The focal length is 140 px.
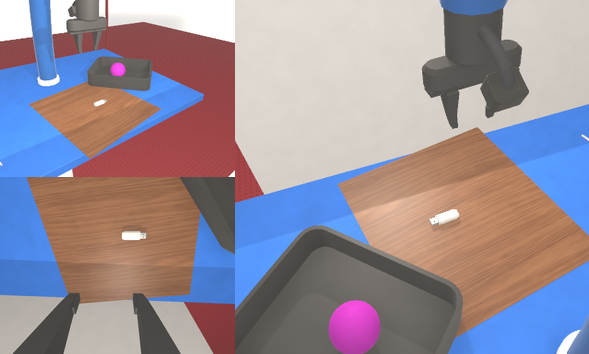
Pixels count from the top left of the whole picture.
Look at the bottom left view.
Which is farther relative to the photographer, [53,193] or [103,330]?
[103,330]

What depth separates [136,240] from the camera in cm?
30.1

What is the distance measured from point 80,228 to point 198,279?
0.985 ft

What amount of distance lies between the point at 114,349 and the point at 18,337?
0.435 metres

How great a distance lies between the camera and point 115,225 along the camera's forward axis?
0.943 ft

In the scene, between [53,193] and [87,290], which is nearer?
[53,193]

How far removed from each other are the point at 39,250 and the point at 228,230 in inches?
14.61

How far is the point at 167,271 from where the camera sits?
333 mm

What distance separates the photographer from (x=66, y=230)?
295 millimetres

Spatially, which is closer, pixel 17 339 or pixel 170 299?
pixel 170 299

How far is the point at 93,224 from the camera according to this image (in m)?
0.287

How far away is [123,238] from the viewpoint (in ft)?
0.951

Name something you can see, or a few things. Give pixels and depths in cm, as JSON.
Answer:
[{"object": "USB stick", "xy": [133, 235], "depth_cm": 28.6}]

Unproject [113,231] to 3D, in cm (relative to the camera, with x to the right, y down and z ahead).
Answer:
(-0.8, -7.1, 29.3)

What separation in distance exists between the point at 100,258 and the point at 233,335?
210.0 centimetres

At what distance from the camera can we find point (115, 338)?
2.109 feet

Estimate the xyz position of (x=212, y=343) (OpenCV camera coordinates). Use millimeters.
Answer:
(1165, 949, 1717)

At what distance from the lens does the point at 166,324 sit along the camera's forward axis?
719 mm
